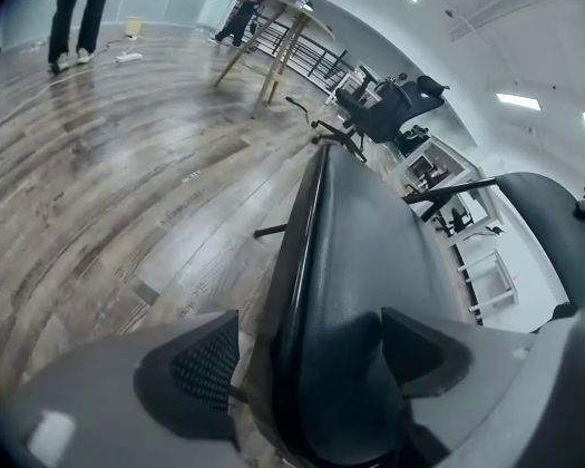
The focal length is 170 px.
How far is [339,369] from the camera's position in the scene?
0.253 ft

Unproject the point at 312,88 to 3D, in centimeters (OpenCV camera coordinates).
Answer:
(34.3, -310.0, 288.6)

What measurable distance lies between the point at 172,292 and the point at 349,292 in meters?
0.43

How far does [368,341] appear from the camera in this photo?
3.68 inches

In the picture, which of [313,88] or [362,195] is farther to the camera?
[313,88]

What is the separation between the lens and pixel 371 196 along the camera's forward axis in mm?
175

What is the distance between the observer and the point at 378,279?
118 millimetres

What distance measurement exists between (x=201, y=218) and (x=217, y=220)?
52 mm

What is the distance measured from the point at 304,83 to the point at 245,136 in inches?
134.94

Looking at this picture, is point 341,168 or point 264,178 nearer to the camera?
point 341,168

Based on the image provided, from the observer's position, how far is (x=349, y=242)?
4.96 inches

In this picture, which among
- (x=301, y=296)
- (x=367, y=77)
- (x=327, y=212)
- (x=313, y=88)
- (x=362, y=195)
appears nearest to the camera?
(x=301, y=296)

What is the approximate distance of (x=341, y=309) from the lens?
102 mm

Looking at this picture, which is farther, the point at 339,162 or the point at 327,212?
the point at 339,162

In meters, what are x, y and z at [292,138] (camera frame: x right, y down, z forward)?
(-0.012, -0.663, 1.080)

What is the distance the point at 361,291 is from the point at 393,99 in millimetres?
1425

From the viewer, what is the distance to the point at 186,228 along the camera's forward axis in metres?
0.46

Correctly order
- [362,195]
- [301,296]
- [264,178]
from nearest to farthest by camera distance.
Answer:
[301,296], [362,195], [264,178]

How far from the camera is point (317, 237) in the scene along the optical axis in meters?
0.11

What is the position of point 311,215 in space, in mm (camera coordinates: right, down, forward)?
(15, -14, 130)

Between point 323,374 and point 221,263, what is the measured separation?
0.45m

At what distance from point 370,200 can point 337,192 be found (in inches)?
1.89

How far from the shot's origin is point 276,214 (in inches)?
26.11
